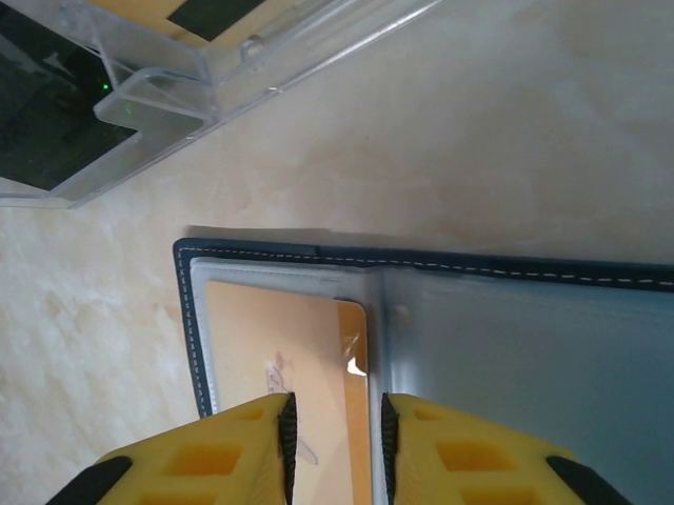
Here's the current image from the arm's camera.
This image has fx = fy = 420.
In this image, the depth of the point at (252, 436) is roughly 3 inches.
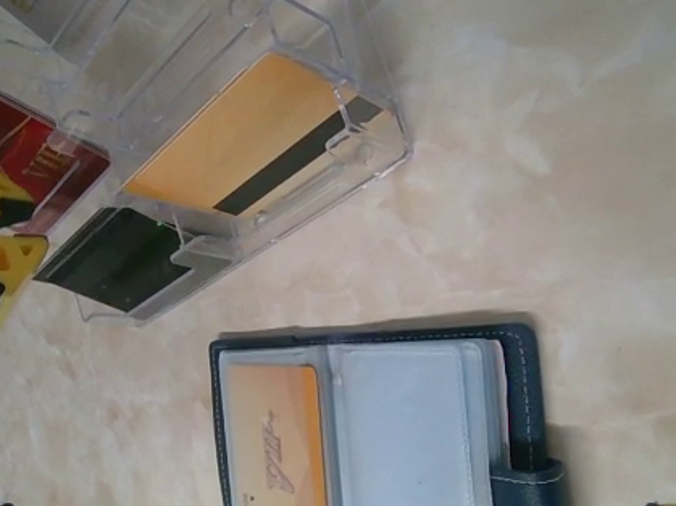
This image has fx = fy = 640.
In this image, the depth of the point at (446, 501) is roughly 8 inches.
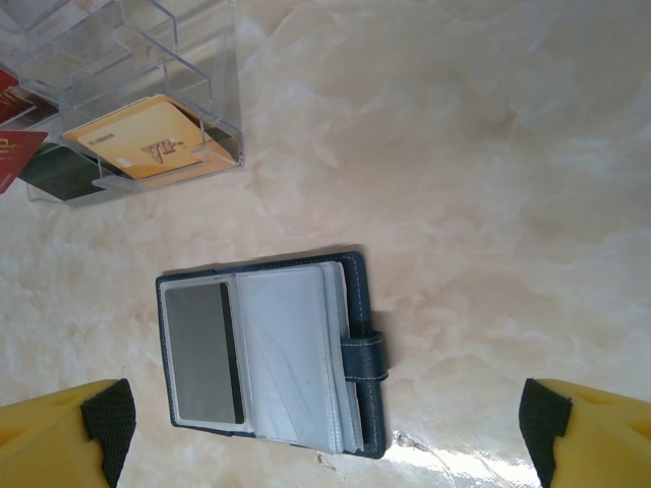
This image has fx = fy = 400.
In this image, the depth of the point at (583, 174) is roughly 6 inches.
